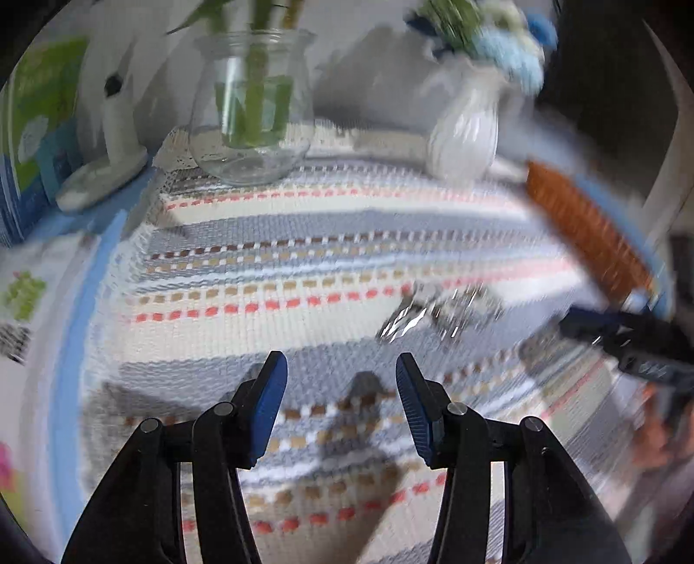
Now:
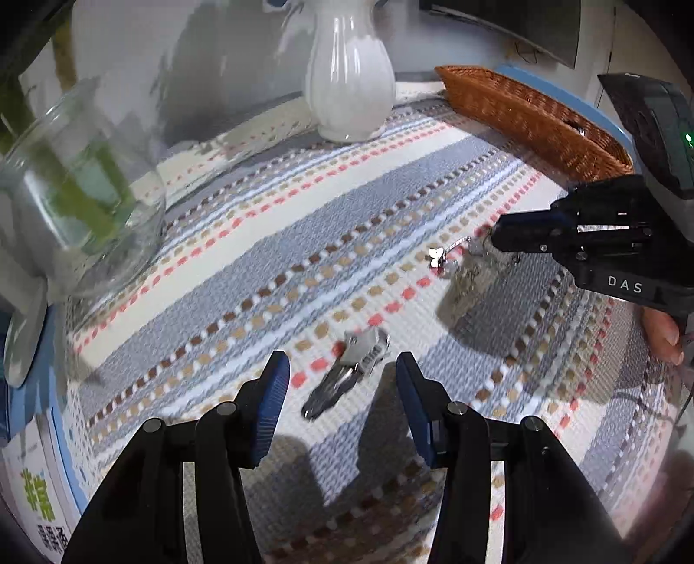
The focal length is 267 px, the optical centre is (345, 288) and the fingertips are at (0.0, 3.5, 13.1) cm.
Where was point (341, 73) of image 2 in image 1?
[462, 133]
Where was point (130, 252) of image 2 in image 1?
[254, 168]
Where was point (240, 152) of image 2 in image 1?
[365, 150]
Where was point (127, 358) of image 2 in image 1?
[226, 229]
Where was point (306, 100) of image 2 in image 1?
[429, 140]
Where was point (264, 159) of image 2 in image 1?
[381, 163]
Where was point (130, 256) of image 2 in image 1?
[253, 170]
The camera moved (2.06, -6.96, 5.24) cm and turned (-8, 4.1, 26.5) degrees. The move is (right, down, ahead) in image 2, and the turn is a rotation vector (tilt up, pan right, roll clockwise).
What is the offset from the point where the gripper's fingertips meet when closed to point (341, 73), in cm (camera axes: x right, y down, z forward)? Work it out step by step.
In image 1: (462, 133)
Lens distortion: too large to triangulate
Depth ≈ 17.2 cm
Right of the camera ≈ -0.3 cm
Down from the camera ≈ -18.4 cm
From the fingertips = (right, down, depth) − fingertips = (-0.3, -18.4, 17.2) − (0.0, 3.5, 13.1) = (-0.3, -21.9, 4.1) cm
Between the fingers? no
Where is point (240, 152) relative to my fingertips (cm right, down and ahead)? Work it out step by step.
In image 1: (365, 150)
Lens distortion: too large to triangulate
Depth ≈ 23.5 cm
Right of the camera ≈ -10.8 cm
Down from the camera ≈ -14.1 cm
From the fingertips = (right, down, depth) − fingertips = (-10.8, -14.1, 23.5) − (0.0, 3.5, 13.1) = (-10.8, -17.6, 10.4) cm
Between the fingers? no
